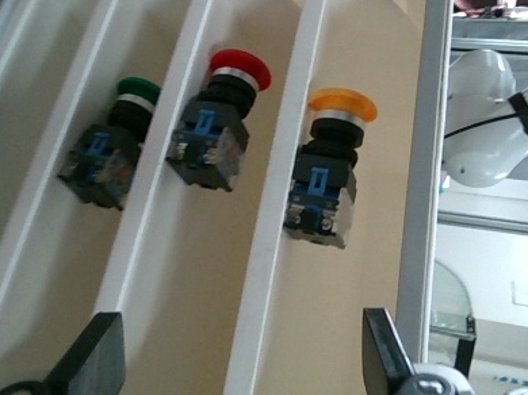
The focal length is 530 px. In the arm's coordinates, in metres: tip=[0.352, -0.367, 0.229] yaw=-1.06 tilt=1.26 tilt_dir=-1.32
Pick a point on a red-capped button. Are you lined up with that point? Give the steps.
Red-capped button: at (218, 119)
Where the gripper would land, going straight down: left of the picture
Gap right in the picture ~ 0.118 m
Gap up in the picture ~ 0.028 m
Picture right, in the arm's axes = (cos(yaw), sin(yaw)) = (cos(-1.06), sin(-1.06)) = (0.489, -0.872)
Picture up, in the arm's axes = (-sin(yaw), cos(yaw)) = (0.872, 0.489)
Move = gap right * picture right + gap up * picture up = 0.118 * (0.489, -0.872) + 0.028 * (0.872, 0.489) = (0.082, -0.089) m
Goal = tip + move = (0.352, -0.367) + (0.082, -0.089) = (0.434, -0.456) m
Distance to move = sqrt(0.082**2 + (-0.089)**2) = 0.121 m
Lined up (within 0.02 m)? 0.121 >= 0.02, so no
